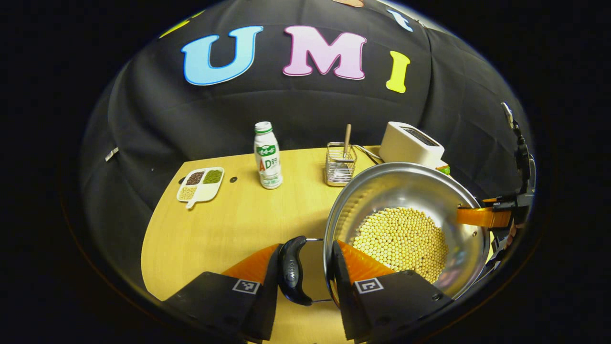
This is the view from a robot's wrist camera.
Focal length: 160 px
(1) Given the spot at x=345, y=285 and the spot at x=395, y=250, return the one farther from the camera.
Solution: The spot at x=395, y=250.
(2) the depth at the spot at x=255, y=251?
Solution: About 27.9cm.
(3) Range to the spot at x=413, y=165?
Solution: About 20.0cm.
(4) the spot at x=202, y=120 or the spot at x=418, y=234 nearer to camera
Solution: The spot at x=418, y=234.
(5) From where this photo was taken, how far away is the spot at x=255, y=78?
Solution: About 46.0cm.
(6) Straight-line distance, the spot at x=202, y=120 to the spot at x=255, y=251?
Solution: About 59.7cm.
